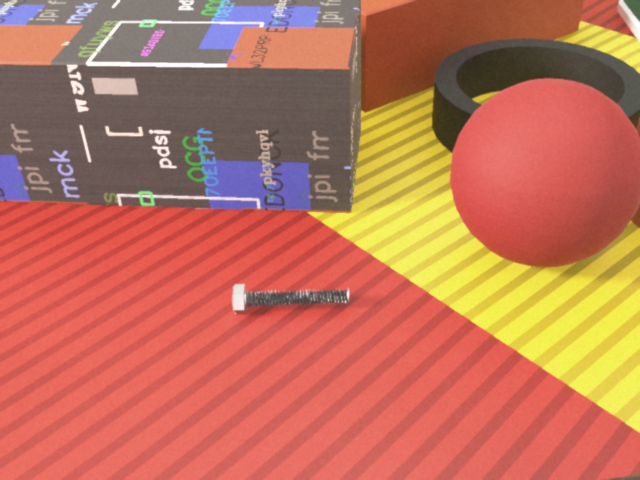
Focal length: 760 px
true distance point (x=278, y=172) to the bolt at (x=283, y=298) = 6.2 cm
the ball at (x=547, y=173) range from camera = 23.9 cm
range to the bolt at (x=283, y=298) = 26.5 cm
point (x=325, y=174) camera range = 30.2 cm
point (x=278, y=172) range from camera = 30.4 cm
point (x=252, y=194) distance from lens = 31.2 cm
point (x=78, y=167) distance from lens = 31.3 cm
